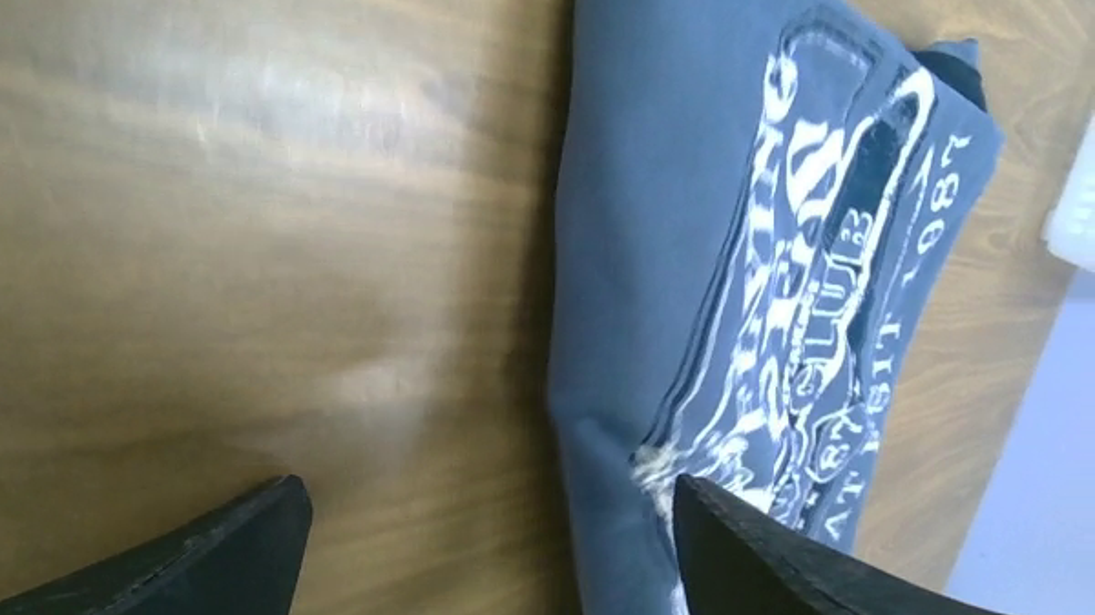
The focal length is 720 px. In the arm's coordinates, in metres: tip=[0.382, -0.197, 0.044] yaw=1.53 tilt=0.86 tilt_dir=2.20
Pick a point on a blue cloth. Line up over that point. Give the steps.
Blue cloth: pixel (772, 177)
Going straight down, the gripper lands at: (414, 449)
Offset right in the image ≈ 0.064 m
Offset up in the image ≈ 0.060 m
Image right, in the arm's axes = (cos(yaw), sin(yaw)) = (cos(1.53), sin(1.53)) = (0.041, 0.999)
Image up, in the arm's axes = (-sin(yaw), cos(yaw)) = (-0.999, 0.041)
Move = offset right · image right + offset up · image up = 0.064 · (0.041, 0.999) + 0.060 · (-0.999, 0.041) = (-0.057, 0.066) m
Goal = tip + move = (0.382, -0.197) + (-0.057, 0.066) = (0.325, -0.131) m
Distance to move = √((-0.057)² + 0.066²) = 0.087 m
Lined up before the move (within 0.02 m)? 0.087 ≥ 0.02, so no
